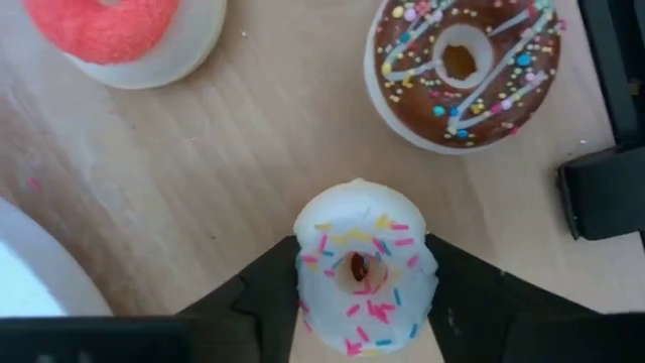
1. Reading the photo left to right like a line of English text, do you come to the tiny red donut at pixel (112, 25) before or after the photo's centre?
before
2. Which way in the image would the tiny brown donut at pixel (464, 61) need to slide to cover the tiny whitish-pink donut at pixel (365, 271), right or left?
left
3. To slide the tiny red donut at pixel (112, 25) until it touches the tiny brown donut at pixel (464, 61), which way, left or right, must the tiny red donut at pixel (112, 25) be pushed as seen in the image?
right
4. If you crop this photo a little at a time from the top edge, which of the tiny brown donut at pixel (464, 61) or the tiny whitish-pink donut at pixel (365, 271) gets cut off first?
the tiny brown donut
